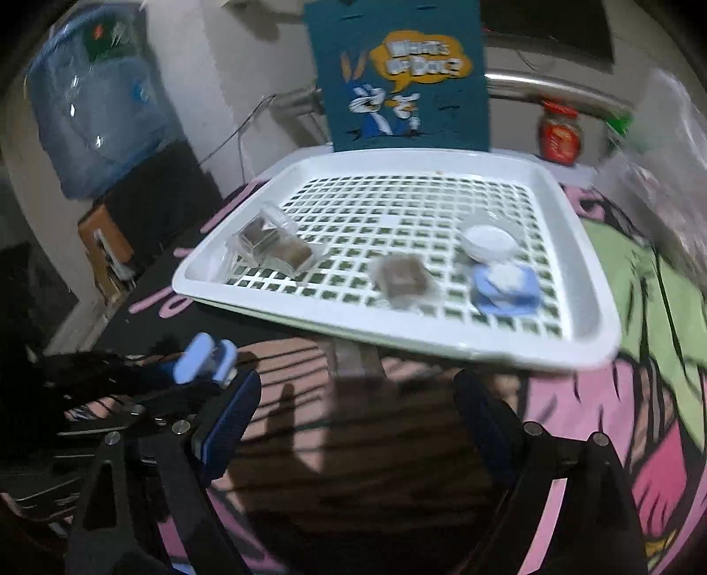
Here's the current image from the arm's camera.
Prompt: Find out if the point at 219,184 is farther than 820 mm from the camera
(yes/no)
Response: No.

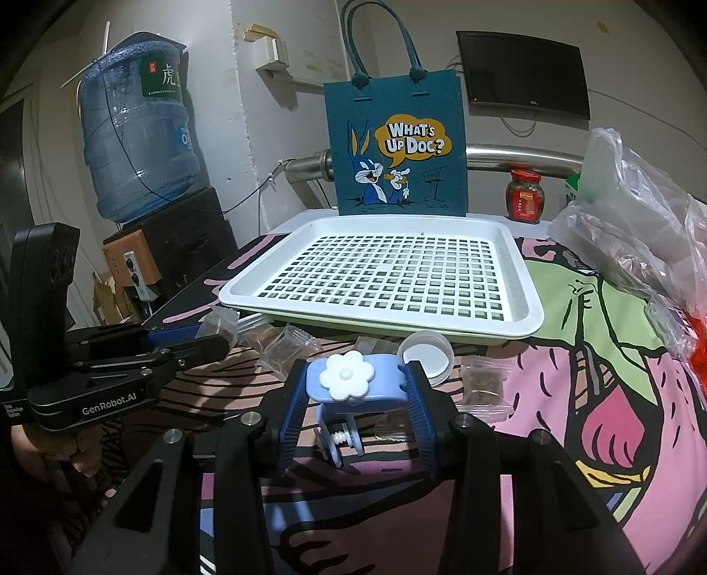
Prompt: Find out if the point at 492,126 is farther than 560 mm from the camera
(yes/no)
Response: Yes.

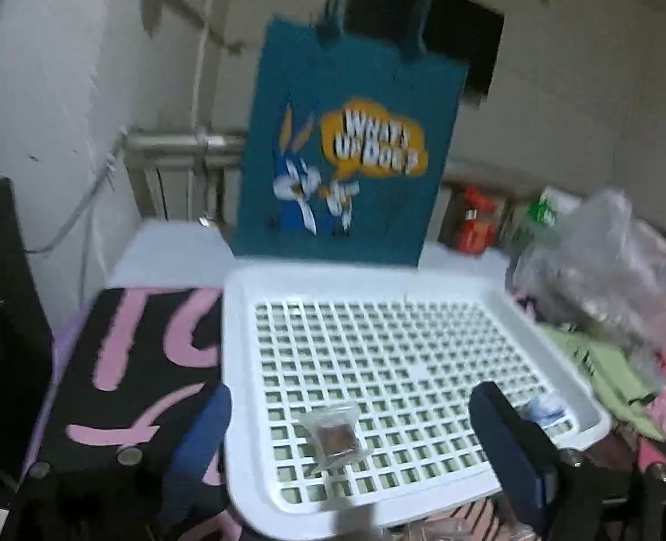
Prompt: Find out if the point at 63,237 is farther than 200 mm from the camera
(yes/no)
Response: Yes.

